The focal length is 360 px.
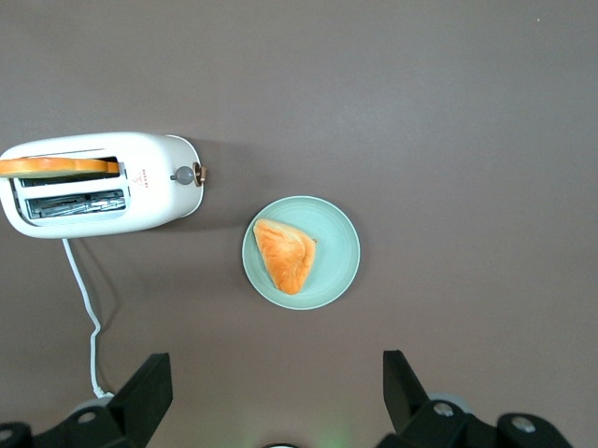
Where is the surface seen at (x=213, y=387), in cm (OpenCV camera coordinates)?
(-16.9, 30.9, 67.7)

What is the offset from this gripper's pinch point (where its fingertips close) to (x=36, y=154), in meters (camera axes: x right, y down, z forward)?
(-0.324, -0.142, 0.291)

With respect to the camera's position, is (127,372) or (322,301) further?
(127,372)

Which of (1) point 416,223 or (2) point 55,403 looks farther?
(2) point 55,403

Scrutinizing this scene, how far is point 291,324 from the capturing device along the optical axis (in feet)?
2.145

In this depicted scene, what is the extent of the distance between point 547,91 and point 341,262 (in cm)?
44.0

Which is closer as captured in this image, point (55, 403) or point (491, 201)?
point (491, 201)

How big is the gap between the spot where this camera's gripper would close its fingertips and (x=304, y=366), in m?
0.555

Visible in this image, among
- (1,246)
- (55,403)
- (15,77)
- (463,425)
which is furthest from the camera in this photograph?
(55,403)

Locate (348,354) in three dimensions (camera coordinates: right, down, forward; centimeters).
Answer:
(8.3, 23.9, 66.3)

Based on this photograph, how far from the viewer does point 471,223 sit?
2.037ft

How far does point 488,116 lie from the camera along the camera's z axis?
590mm

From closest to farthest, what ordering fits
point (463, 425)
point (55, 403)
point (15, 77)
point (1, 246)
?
point (463, 425) → point (15, 77) → point (1, 246) → point (55, 403)

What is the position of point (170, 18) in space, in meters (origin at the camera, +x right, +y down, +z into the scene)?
(-0.211, -0.329, 0.567)

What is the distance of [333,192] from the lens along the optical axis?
0.612 m

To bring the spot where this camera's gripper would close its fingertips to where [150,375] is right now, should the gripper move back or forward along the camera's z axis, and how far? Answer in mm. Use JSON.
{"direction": "back", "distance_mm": 35}

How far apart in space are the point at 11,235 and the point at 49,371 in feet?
0.869

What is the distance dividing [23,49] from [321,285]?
2.045 feet

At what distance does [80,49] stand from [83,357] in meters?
0.542

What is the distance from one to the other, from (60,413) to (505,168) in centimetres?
93.5

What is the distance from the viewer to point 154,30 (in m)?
0.570

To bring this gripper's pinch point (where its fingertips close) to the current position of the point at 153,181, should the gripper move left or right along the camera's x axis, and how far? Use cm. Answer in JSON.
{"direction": "left", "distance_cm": 17.9}

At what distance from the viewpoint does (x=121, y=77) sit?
1.910 feet

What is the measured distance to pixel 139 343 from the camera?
662mm

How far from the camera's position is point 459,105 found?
0.587 metres

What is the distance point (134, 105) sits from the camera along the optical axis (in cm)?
59.0

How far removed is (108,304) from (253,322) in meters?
0.265
